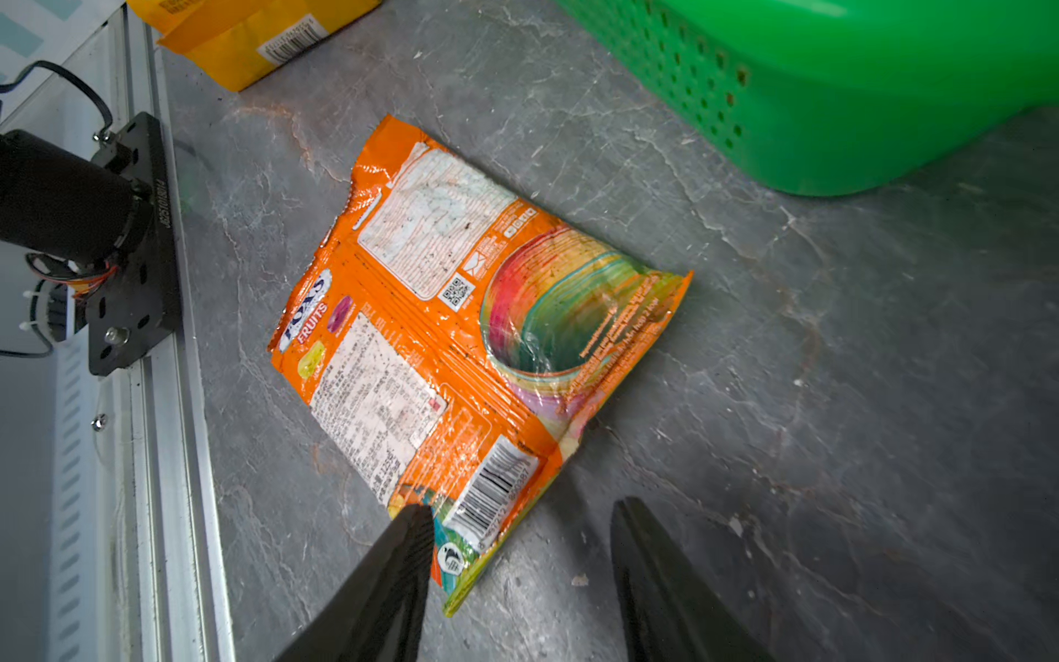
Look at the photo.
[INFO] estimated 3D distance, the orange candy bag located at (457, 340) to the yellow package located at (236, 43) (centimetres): 26.4
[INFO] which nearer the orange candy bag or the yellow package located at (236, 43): orange candy bag
